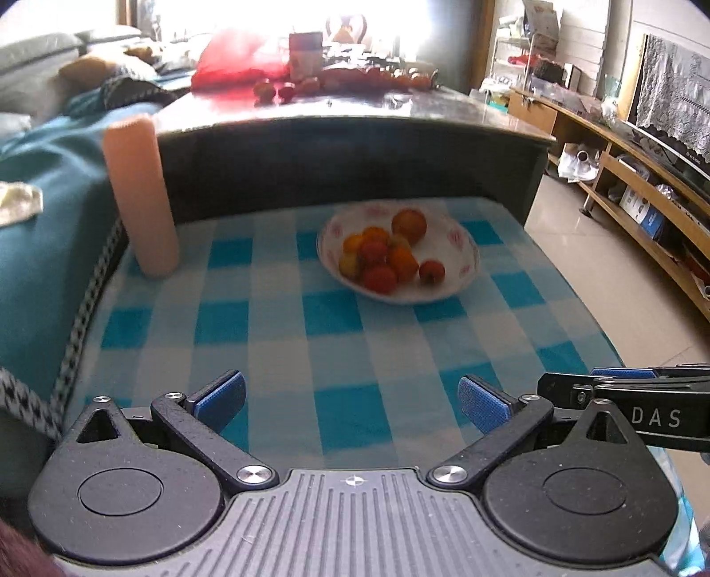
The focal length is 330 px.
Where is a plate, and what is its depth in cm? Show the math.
Position in the image: (447, 243)
Edge pixels: (317, 252), (478, 252)
Size in pixels = 478 − 317 = 161 px
Actual size ≈ 18.3 cm
Depth = focal length × actual size / size in pixels = 330 × 18.3 / 161 = 37.5 cm
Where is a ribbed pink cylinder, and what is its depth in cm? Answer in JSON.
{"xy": [132, 155], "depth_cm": 24.5}
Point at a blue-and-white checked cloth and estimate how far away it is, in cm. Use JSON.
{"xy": [351, 379], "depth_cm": 28.3}
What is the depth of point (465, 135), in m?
0.409
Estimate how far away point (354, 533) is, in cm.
4.6
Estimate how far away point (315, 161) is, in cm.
40.7
